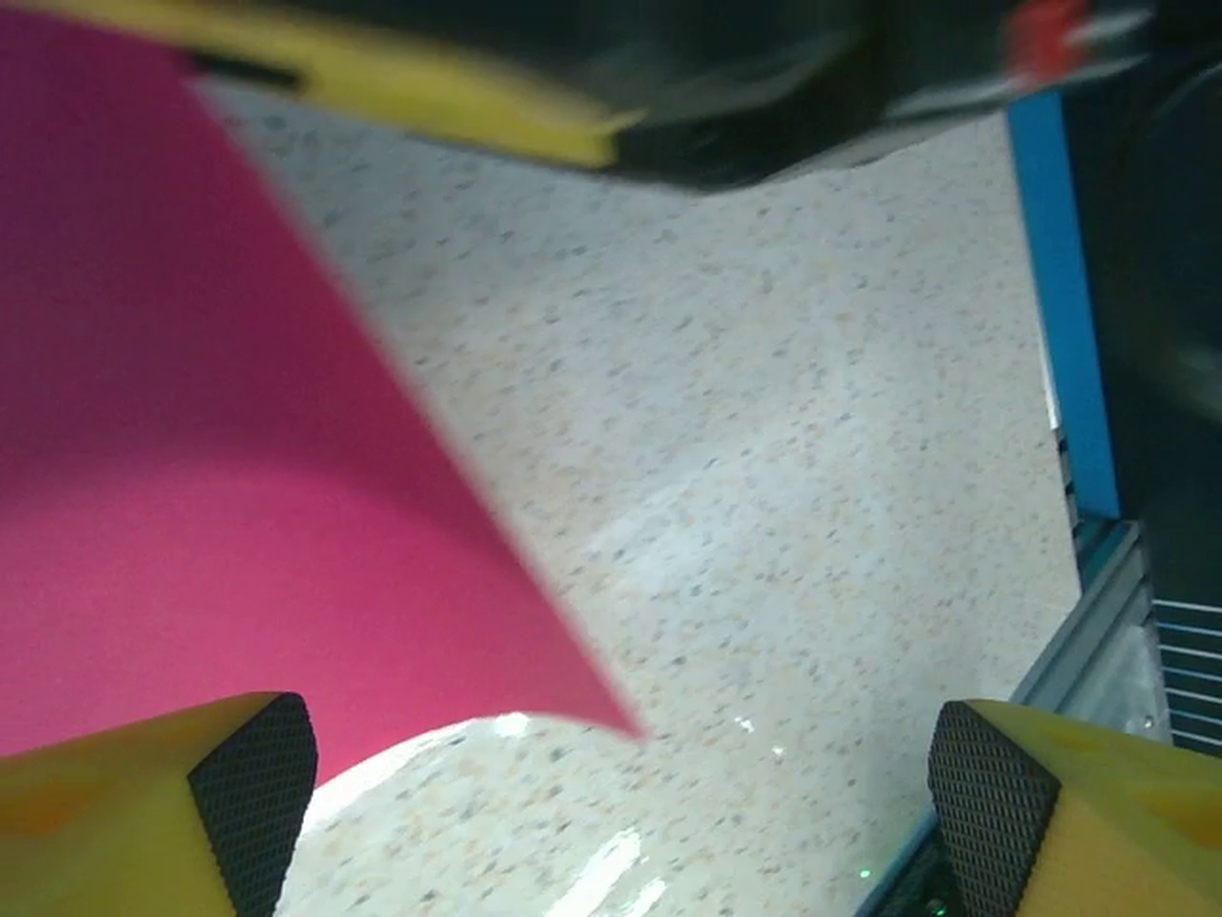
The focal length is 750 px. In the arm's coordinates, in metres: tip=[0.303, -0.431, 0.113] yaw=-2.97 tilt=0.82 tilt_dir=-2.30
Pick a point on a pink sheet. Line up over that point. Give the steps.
Pink sheet: at (235, 514)
Where the gripper would land: (340, 604)
Error right in the image ~ -0.023 m
Error up in the image ~ 0.022 m
Image right, in the arm's axes = (cos(yaw), sin(yaw)) = (cos(-2.97), sin(-2.97)) = (-0.985, -0.171)
Image up, in the arm's axes = (-sin(yaw), cos(yaw)) = (0.171, -0.985)
Move = error right * image right + error up * image up = -0.023 * (-0.985, -0.171) + 0.022 * (0.171, -0.985) = (0.026, -0.018) m
New position = tip + move = (0.303, -0.431) + (0.026, -0.018) = (0.329, -0.449) m
Length of the move = sqrt(0.026**2 + (-0.018)**2) = 0.032 m
Lined up before the move (within 0.02 m)? 0.032 >= 0.02, so no
